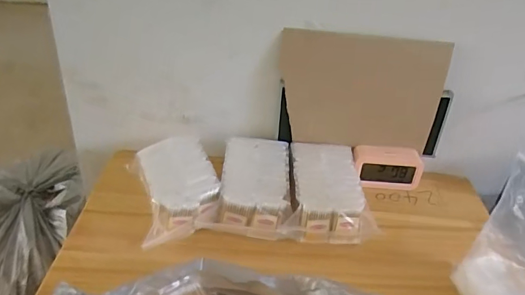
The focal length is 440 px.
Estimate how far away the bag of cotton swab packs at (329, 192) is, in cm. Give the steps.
Endpoints: (329, 144), (329, 243)
Actual size ≈ 19.0 cm
Apparent size = 243 − 144 = 99 px
Distance from the camera = focal length × actual size ÷ apparent size = 440 × 19.0 ÷ 99 = 84.4 cm
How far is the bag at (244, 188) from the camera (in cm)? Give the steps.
Endpoints: (244, 137), (244, 235)
Actual size ≈ 18.7 cm
Apparent size = 235 − 137 = 98 px
Distance from the camera = focal length × actual size ÷ apparent size = 440 × 18.7 ÷ 98 = 84.0 cm
